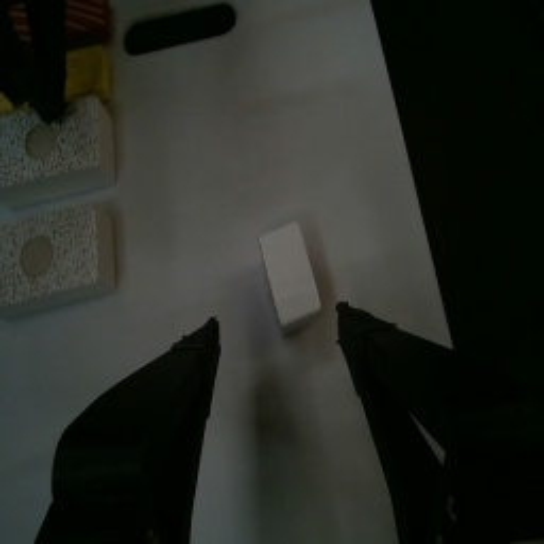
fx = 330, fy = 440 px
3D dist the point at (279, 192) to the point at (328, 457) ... 0.108 m
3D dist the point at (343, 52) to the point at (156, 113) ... 0.118 m
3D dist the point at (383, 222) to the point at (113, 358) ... 0.155 m
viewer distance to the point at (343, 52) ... 0.204 m
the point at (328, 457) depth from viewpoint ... 0.161 m
